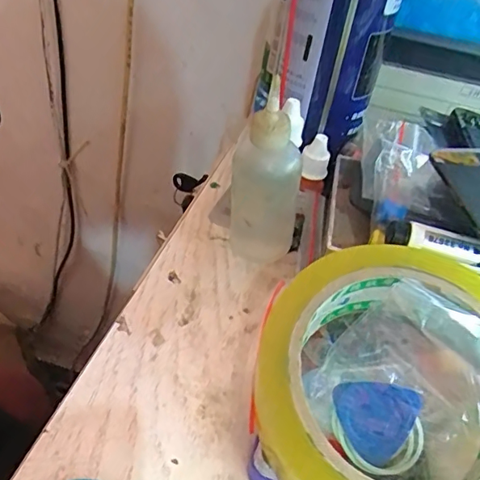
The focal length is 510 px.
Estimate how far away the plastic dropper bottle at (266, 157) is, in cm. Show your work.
Opposite edges: (274, 74), (258, 262)
Actual size ~ 10.0 cm
Size in the image = sqrt((274 - 258)**2 + (262 - 74)**2) = 189 px
Depth = focal length * actual size / size in the image = 510 * 10.0 / 189 = 27.0 cm
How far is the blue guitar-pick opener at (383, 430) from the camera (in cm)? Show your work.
Opposite edges: (333, 406), (422, 406)
Actual size ~ 3.2 cm
Size in the image = 422 - 333 = 89 px
Depth = focal length * actual size / size in the image = 510 * 3.2 / 89 = 18.3 cm
